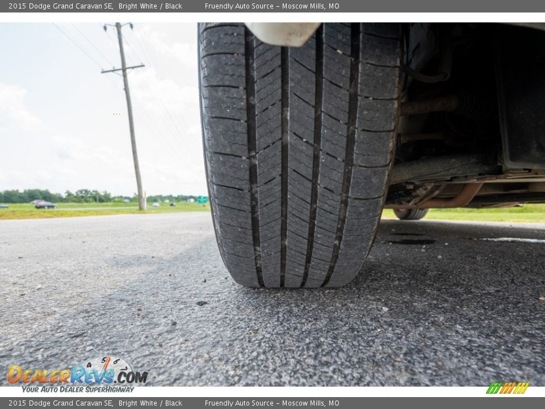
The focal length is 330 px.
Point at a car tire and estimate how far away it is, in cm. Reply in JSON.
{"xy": [298, 148], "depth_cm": 47.4}
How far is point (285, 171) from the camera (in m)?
0.493
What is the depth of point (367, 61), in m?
0.433
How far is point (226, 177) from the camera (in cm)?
49.8
